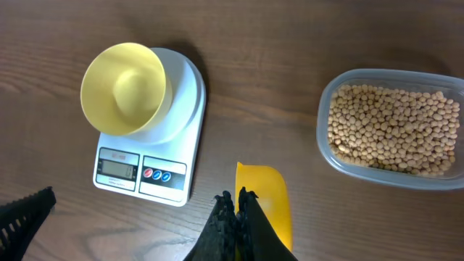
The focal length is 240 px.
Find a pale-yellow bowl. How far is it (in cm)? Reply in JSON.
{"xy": [126, 90], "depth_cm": 33.9}
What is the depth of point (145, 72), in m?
0.331
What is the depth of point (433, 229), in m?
0.285
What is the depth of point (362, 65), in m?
0.327
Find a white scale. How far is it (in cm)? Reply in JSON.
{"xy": [146, 159], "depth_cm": 33.9}
